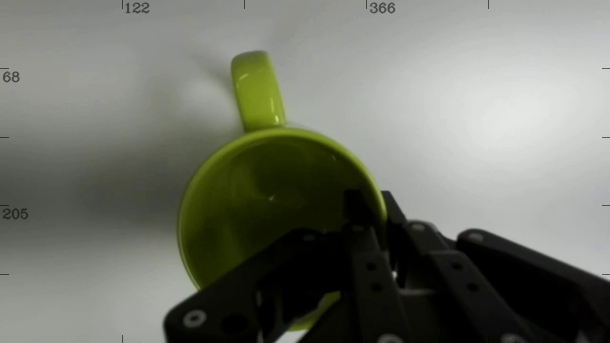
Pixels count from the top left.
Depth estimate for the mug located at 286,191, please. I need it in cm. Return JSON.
{"result_cm": 20.8}

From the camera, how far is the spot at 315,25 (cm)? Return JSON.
{"result_cm": 21.5}

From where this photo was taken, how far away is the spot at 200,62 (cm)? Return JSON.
{"result_cm": 21.6}

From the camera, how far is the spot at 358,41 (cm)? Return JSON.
{"result_cm": 21.8}

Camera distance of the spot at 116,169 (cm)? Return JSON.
{"result_cm": 22.6}

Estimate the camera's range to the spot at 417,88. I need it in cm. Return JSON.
{"result_cm": 22.6}

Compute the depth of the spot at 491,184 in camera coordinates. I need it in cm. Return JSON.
{"result_cm": 24.1}

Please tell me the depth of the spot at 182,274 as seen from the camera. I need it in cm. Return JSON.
{"result_cm": 24.2}

